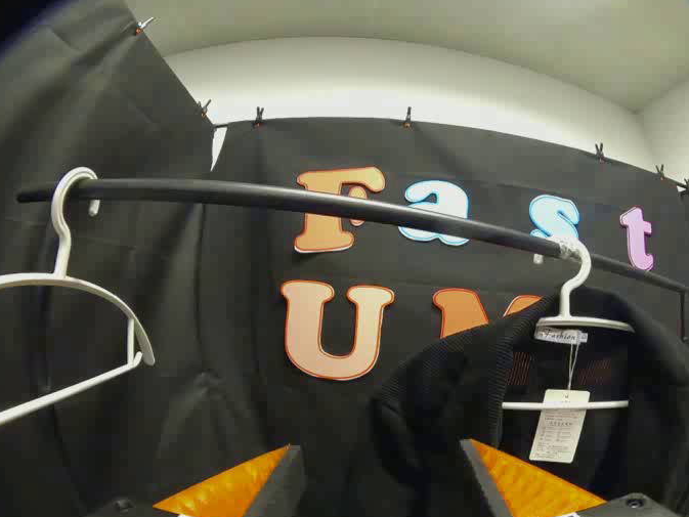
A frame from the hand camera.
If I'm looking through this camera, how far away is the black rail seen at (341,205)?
I'd say 9.9 inches.
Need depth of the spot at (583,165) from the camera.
Roughly 35.6 inches.
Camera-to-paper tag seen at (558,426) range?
The paper tag seen at (558,426) sits about 8.6 inches away.
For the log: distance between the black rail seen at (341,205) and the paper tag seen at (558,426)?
About 11.8 inches apart.
